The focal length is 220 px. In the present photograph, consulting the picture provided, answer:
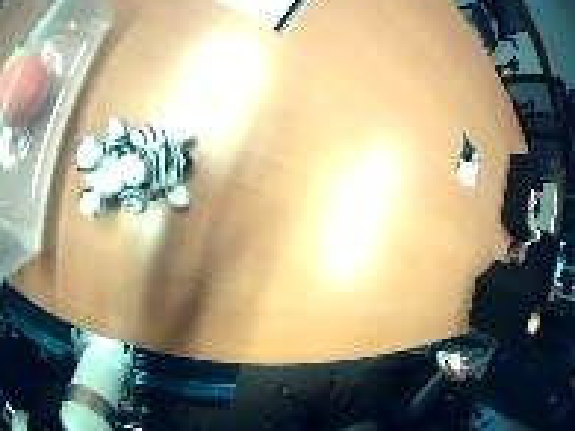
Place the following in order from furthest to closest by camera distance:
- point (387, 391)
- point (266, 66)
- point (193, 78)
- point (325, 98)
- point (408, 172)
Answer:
point (387, 391) → point (408, 172) → point (325, 98) → point (266, 66) → point (193, 78)

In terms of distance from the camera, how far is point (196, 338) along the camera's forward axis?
1.209ft

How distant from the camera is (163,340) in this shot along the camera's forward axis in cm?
34.8

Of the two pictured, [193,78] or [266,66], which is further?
[266,66]

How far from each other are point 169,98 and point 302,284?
40.3 centimetres

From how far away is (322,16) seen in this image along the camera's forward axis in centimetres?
36.5

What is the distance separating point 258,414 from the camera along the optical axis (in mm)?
1327

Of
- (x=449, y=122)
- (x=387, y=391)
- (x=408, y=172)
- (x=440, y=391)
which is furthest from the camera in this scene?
(x=387, y=391)

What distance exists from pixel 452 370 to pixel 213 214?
136.9cm

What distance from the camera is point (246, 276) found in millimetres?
389

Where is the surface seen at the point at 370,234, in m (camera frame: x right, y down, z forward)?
(0.184, 0.043, 0.473)

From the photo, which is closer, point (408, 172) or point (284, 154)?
point (284, 154)

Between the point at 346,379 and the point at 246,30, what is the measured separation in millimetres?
2191

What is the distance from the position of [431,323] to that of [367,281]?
1.386ft

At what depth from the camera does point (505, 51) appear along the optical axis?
1253 mm

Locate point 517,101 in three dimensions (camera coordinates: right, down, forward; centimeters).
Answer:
(269.6, -144.1, 154.3)

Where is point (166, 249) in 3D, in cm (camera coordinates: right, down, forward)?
(-19.6, 5.3, 34.0)

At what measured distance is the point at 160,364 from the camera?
38.5cm

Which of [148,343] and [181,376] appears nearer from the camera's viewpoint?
[148,343]

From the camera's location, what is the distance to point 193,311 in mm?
363

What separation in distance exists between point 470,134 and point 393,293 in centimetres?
62.8

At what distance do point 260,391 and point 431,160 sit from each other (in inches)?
67.75

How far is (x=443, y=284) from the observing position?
62.3 centimetres
